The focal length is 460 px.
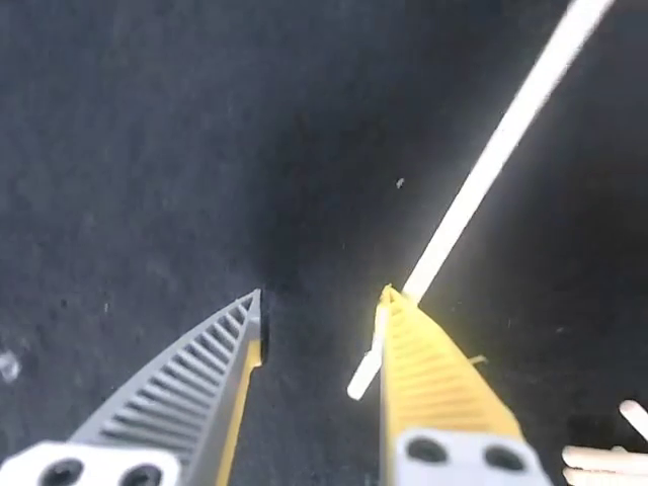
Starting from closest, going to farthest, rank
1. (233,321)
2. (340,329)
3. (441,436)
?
(441,436), (233,321), (340,329)

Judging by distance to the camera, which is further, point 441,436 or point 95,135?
point 95,135

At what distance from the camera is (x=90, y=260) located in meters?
0.130

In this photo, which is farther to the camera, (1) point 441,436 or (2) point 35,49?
(2) point 35,49

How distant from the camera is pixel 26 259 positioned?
0.130 m

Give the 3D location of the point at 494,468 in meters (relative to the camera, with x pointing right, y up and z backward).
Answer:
(0.028, -0.036, -0.072)

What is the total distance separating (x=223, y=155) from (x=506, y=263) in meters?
0.082

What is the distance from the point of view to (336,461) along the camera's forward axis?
0.491 feet

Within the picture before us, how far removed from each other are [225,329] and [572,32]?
10.7 cm

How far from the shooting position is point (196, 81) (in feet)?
0.376

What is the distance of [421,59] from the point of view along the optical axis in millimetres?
111

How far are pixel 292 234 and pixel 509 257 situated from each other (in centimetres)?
6.0

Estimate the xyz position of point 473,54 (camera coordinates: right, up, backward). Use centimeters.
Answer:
(3.8, 4.4, -11.0)

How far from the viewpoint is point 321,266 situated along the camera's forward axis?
5.07 inches

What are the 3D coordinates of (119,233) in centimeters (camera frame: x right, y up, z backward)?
(-5.3, 0.1, -12.7)

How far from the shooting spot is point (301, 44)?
11.1 centimetres

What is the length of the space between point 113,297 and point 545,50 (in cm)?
13.0

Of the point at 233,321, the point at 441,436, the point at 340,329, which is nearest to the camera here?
the point at 441,436

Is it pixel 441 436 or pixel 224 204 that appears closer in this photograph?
pixel 441 436

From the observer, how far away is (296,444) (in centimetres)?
14.8

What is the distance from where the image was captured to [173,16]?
0.110 metres

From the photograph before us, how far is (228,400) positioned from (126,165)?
67mm

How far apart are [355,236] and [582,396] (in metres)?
0.085
